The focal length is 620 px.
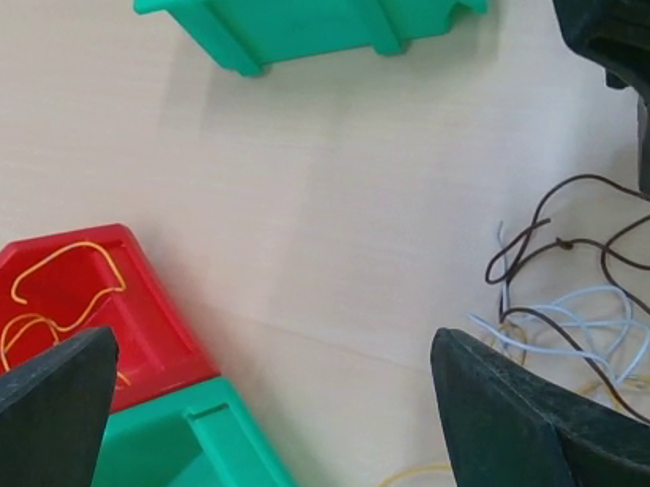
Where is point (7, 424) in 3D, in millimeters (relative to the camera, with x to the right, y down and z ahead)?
(-49, 28, 92)

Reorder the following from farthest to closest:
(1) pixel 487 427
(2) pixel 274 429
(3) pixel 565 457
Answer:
(2) pixel 274 429 → (1) pixel 487 427 → (3) pixel 565 457

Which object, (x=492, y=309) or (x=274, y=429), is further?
(x=274, y=429)

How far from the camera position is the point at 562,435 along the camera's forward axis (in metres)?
0.083

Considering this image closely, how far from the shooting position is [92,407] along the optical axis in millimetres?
130

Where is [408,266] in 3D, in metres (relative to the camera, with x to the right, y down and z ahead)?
(0.042, 0.012, 0.312)

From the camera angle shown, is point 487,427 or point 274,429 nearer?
point 487,427

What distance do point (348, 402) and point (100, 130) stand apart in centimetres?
27.1

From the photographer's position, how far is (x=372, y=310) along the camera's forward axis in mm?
312

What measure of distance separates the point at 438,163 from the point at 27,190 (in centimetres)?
30.6

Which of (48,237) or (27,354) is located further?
(27,354)

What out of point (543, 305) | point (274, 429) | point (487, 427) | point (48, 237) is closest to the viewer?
point (487, 427)

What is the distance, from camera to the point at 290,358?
32.1 centimetres

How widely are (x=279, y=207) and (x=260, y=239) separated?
0.021m

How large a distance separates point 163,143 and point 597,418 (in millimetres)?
362

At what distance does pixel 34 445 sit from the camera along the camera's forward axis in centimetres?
10.1

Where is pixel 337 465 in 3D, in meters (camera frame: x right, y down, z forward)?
(0.006, 0.107, 0.294)

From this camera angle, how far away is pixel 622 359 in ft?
0.856

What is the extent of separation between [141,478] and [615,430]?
0.267 m

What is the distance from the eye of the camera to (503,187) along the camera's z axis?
306 mm

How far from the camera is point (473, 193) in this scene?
0.311 metres

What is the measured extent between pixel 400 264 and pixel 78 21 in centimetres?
34.7

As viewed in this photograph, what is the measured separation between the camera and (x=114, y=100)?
0.441 m
